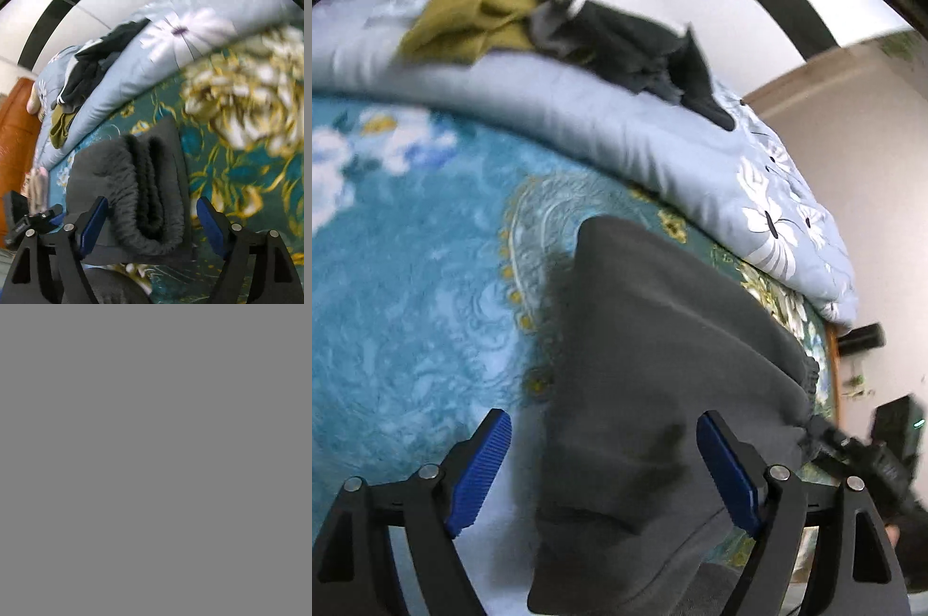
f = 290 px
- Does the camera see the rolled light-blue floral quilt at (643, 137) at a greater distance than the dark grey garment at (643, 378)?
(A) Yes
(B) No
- A
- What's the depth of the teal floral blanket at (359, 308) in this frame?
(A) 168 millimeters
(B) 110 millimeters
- B
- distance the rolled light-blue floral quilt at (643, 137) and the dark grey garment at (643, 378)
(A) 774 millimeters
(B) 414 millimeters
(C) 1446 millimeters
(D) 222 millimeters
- D
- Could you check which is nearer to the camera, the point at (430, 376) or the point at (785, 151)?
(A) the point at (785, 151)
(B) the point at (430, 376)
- B
